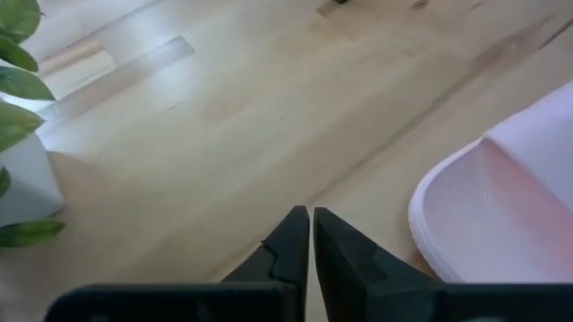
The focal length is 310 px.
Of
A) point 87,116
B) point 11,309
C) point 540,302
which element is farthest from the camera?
point 87,116

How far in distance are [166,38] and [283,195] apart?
156 millimetres

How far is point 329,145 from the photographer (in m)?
0.192

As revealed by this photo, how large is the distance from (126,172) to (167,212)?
4.0 cm

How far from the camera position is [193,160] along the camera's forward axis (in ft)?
0.631

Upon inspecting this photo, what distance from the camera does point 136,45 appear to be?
0.235 metres

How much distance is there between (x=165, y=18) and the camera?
0.807 feet

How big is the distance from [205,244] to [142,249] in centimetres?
3.6

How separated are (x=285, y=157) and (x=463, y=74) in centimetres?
13.6

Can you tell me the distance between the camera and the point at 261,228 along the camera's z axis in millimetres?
173

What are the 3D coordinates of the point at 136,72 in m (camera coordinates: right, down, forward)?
(-0.110, -0.065, 0.224)

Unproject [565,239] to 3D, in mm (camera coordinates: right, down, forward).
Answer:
(147, 41, 163)

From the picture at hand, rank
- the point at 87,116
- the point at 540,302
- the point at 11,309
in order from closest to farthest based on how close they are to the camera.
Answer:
the point at 540,302, the point at 11,309, the point at 87,116

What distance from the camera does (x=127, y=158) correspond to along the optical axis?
19.5cm

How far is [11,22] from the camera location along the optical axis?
4.63 inches

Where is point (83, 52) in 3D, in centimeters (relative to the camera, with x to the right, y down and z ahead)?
(-15.7, -8.4, 23.5)

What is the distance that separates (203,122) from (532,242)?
0.661 feet

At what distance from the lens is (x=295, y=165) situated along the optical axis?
0.188 metres

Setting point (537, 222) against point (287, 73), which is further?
point (287, 73)

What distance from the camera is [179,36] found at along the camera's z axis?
0.237m

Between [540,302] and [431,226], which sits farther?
[431,226]

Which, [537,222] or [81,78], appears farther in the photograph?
[81,78]

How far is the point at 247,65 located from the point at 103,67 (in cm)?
10.9
